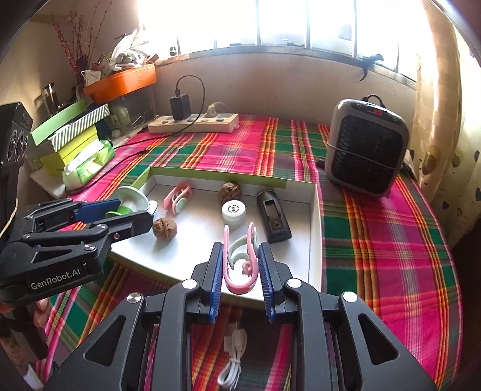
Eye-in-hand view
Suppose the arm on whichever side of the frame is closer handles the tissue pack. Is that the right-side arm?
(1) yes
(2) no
2
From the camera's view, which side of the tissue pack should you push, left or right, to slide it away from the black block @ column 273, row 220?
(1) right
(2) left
1
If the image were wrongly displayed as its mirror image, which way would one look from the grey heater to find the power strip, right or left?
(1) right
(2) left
1
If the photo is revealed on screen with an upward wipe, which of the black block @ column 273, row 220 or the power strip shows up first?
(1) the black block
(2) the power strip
1
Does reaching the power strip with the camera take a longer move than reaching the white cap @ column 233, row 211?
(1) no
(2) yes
2
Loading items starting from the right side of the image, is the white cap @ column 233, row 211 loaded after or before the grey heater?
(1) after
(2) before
1
